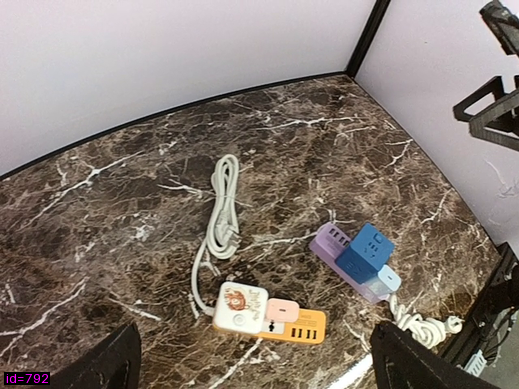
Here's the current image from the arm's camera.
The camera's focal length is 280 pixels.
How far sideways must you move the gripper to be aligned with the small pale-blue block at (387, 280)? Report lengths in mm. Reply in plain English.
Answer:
About 196 mm to the right, I think.
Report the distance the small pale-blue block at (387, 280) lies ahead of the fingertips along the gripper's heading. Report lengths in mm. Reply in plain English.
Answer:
223 mm in the pointing direction.
